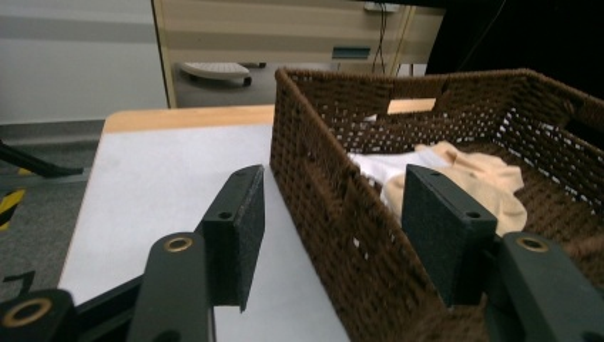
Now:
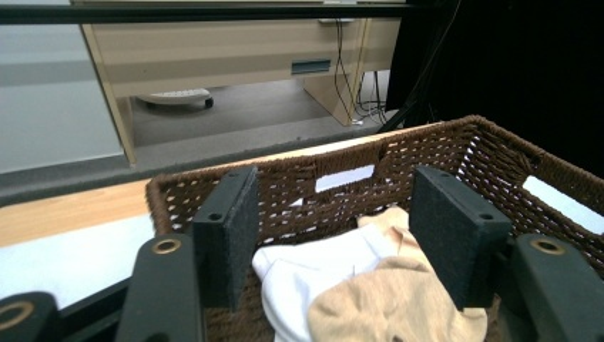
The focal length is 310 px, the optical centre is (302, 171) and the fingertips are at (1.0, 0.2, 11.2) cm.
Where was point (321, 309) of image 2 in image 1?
[397, 185]
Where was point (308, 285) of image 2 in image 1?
[385, 171]
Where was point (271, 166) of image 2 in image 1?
[361, 77]
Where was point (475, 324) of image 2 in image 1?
[515, 219]
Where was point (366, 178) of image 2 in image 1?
[427, 111]
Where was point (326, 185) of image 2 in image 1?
[396, 109]
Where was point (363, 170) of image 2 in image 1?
[427, 102]
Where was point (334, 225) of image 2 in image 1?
[395, 148]
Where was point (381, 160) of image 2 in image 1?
[442, 94]
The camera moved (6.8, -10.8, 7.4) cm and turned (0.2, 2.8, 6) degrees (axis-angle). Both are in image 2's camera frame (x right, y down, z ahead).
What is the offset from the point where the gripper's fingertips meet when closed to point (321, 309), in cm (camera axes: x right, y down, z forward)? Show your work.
Match in image 1: (397, 185)
Lens distortion: small
With the camera's turn undone = (397, 185) rotated by (-0.2, -2.8, -6) degrees = (382, 177)
Shift in y = 177 - 309 = -132 px
Pixels from centre = 177 - 171 = 6 px
Depth = (focal length · move down - pixels from centre · move ahead) / shift = (310 · (-10.8) - 6 · 7.4) / (-132) = (-3348 - 44.4) / (-132) = -3392.4 / (-132) = 25.7 cm
Right of the camera = (x - centre x) · depth / focal length = (321 - 302) · 25.7 / 310 = 1.6 cm
Down from the camera = (y - centre y) · depth / focal length = (309 - 171) · 25.7 / 310 = 11.4 cm
Offset = (right, down, depth) - fingertips = (1.6, 11.4, 25.7) - (1.0, 0.2, 11.2) = (0.6, 11.2, 14.5) cm
If I closed now, would that point be between the fingertips? no
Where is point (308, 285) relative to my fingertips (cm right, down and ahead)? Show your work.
Match in image 1: (385, 171)
Lens distortion: small
With the camera's turn undone = (385, 171) rotated by (-0.2, -2.8, -6) degrees = (369, 164)
Shift in y = 164 - 285 = -121 px
Pixels from centre = 164 - 171 = -7 px
Depth = (focal length · move down - pixels from centre · move ahead) / shift = (310 · (-10.8) - (-7) · 7.4) / (-121) = (-3348 - (-51.8)) / (-121) = -3296.2 / (-121) = 27.2 cm
Right of the camera = (x - centre x) · depth / focal length = (308 - 302) · 27.2 / 310 = 0.5 cm
Down from the camera = (y - centre y) · depth / focal length = (285 - 171) · 27.2 / 310 = 10.0 cm
Offset = (right, down, depth) - fingertips = (0.5, 10.0, 27.2) - (1.0, 0.2, 11.2) = (-0.5, 9.8, 16.0) cm
If I closed now, would that point be between the fingertips? no
